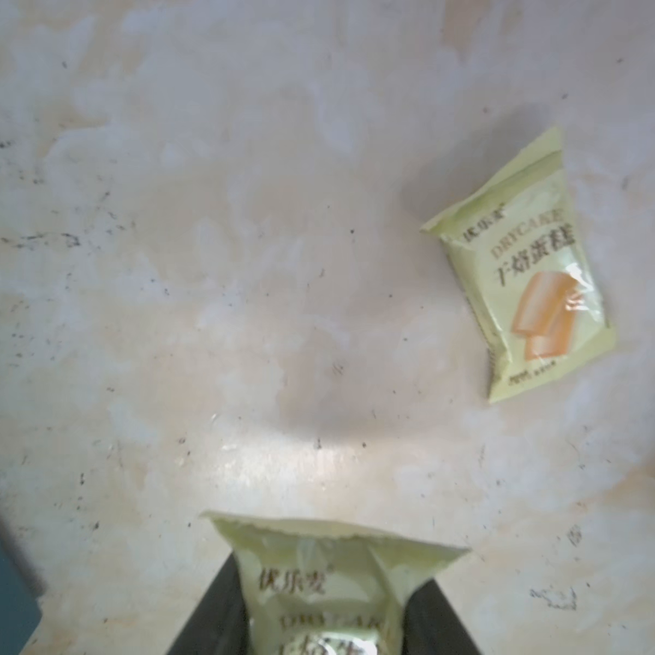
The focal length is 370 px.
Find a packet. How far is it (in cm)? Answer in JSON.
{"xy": [508, 230], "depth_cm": 12.9}
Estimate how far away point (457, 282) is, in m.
0.15
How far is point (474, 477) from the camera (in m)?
0.17
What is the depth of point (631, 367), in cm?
16.1
